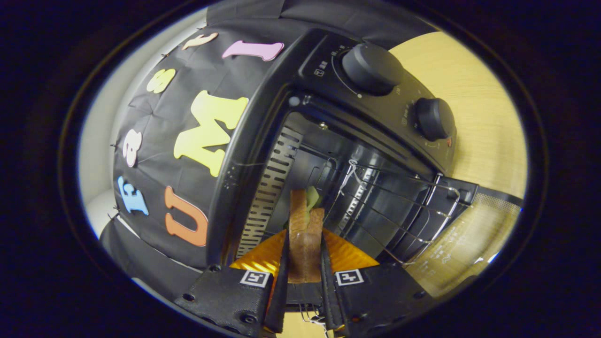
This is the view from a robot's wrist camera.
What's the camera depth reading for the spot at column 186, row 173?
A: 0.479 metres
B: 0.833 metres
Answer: A: 0.479 metres
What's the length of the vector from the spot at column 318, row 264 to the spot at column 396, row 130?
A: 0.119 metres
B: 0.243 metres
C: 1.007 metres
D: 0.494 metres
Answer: A: 0.119 metres
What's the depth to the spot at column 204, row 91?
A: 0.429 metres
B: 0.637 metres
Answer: A: 0.429 metres
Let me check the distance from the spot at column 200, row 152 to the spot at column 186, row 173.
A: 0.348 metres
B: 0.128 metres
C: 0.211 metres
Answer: B: 0.128 metres
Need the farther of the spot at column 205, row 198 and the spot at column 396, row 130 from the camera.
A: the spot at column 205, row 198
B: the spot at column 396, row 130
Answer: A: the spot at column 205, row 198
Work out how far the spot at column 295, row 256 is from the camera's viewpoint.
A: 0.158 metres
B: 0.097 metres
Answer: B: 0.097 metres
